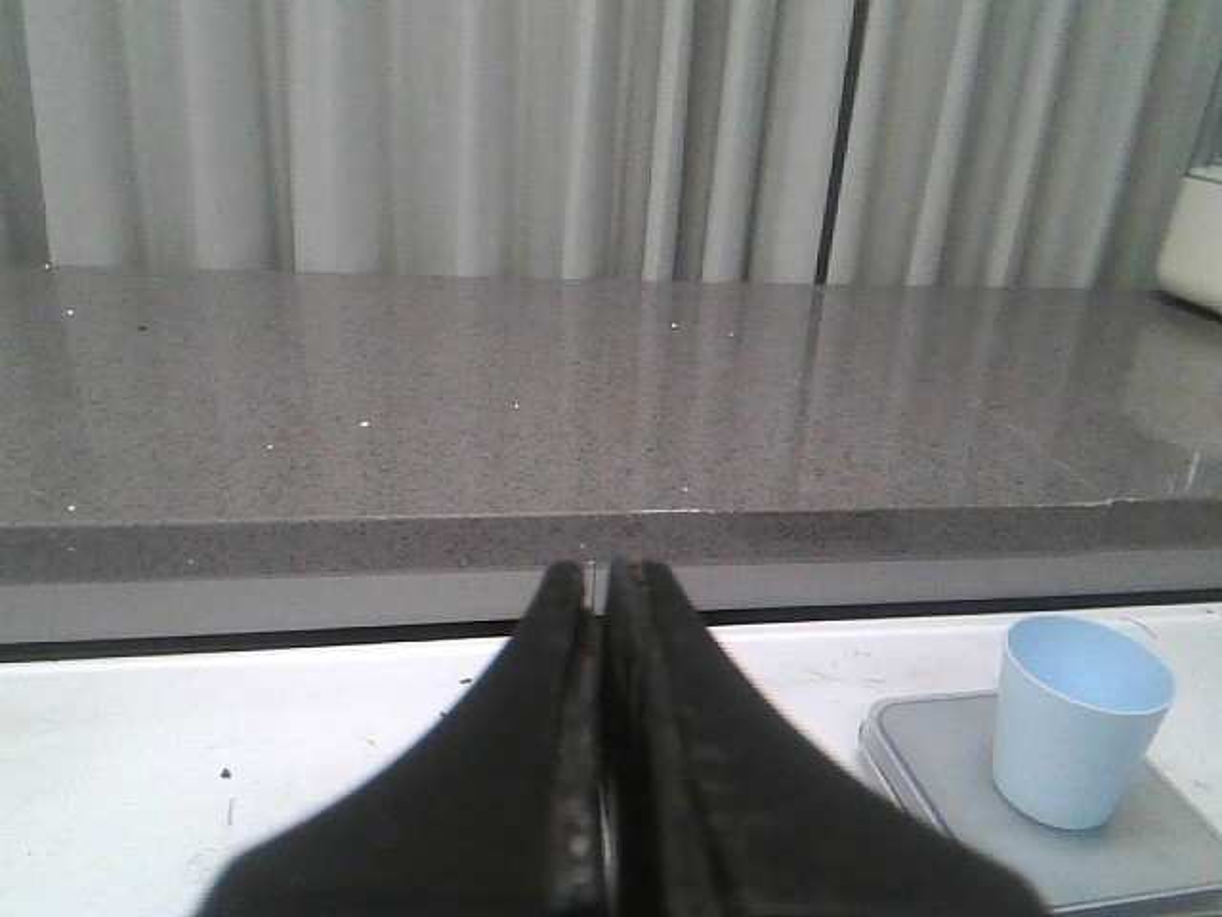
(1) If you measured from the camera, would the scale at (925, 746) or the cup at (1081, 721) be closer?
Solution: the cup
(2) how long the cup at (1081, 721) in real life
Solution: ~4.0 inches
